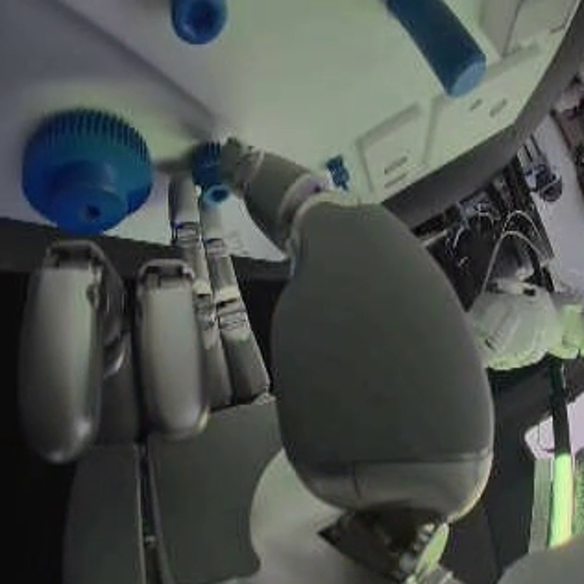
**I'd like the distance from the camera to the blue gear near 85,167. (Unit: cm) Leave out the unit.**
7.2

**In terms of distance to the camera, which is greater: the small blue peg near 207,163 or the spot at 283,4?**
small blue peg near 207,163

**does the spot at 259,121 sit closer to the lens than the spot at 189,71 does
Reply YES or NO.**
NO

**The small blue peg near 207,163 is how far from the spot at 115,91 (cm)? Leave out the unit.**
5.3

